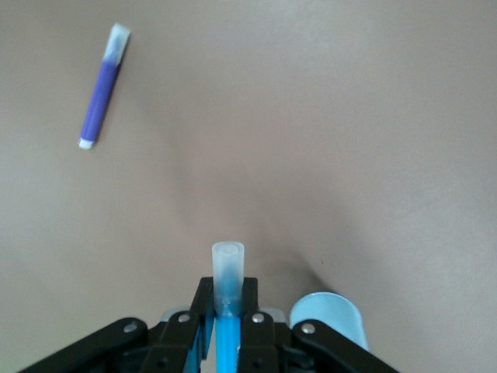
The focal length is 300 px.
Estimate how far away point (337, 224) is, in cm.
31.7
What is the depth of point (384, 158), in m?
0.291
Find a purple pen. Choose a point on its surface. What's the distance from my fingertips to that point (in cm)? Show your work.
Where the fingertips would meet: pixel (230, 297), depth ≈ 16.4 cm
Purple pen: pixel (119, 34), depth ≈ 29.9 cm
Ahead = object depth - fingertip depth = 29.9 - 16.4 = 13.5 cm
Right of the fingertips ≈ -12.0 cm
Down from the fingertips ≈ -21.3 cm
Straight-line distance = sqrt(ahead^2 + right^2 + down^2) = sqrt(13.5^2 + (-12.0)^2 + (-21.3)^2) = 27.9 cm
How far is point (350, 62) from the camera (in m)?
0.275
